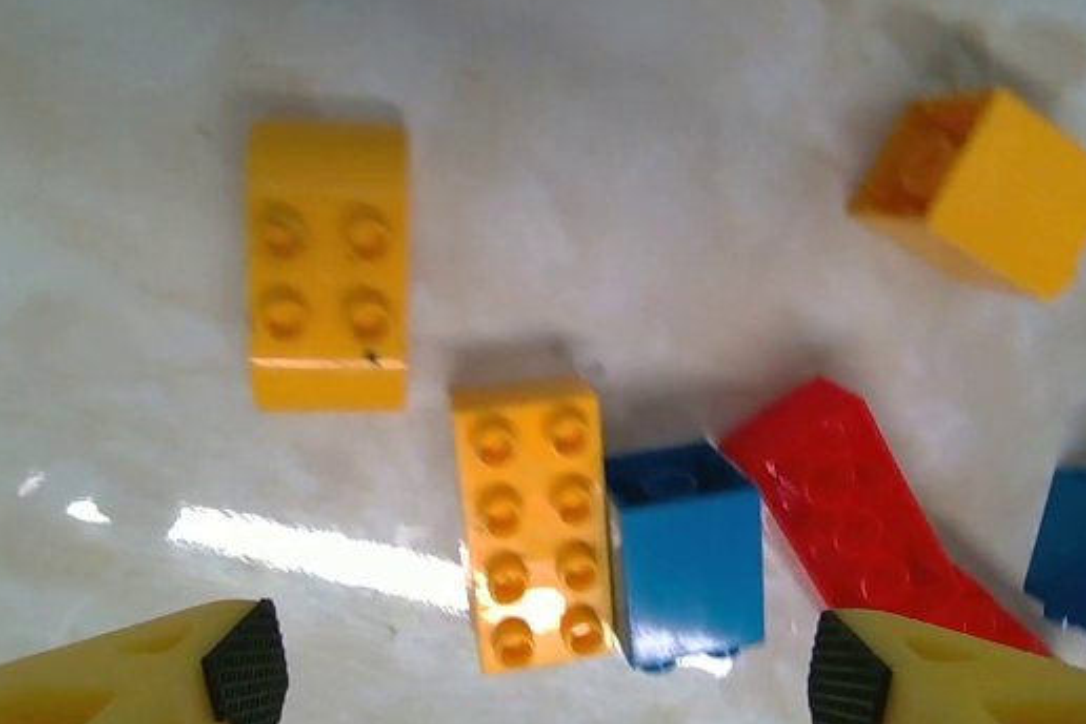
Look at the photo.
Q1. 2 inches of clearance, enough for the yellow lego located at (329, 232)? (yes/no)
A1. Yes.

Q2. How long is the yellow lego located at (329, 232) at its longest point? Report lengths in inches. No need to be exact. Say it as you would aloud.
A2. Two inches.

Q3. which of the yellow lego located at (329, 232) and the red lego located at (819, 461) does the camera see from farther away
A3. The red lego.

Q4. Find the distance between the red lego located at (819, 461) and the yellow-orange brick located at (529, 440). Report lengths in inches. No need to be exact. Say it as you would aloud.
A4. Three inches.

